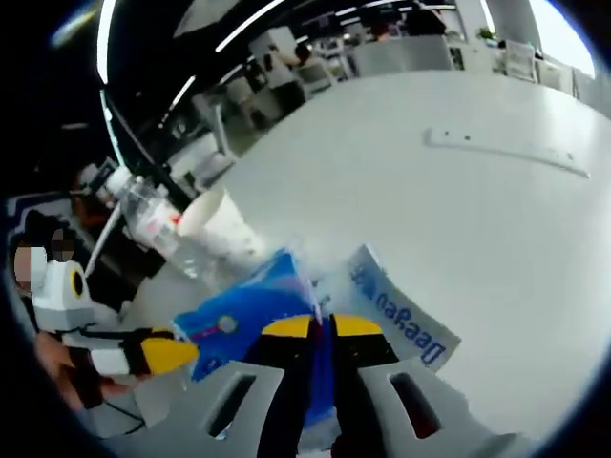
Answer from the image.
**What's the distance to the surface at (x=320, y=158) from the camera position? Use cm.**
I'd estimate 30.8 centimeters.

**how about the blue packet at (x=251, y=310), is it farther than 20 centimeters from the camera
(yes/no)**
No.

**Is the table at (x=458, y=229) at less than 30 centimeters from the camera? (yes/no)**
Yes.

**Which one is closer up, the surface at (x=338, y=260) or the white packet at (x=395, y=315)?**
Closer: the white packet at (x=395, y=315)

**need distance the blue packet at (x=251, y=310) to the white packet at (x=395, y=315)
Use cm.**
Around 10.2 centimeters.

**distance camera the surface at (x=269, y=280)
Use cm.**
The camera is 13.8 centimeters from the surface at (x=269, y=280).

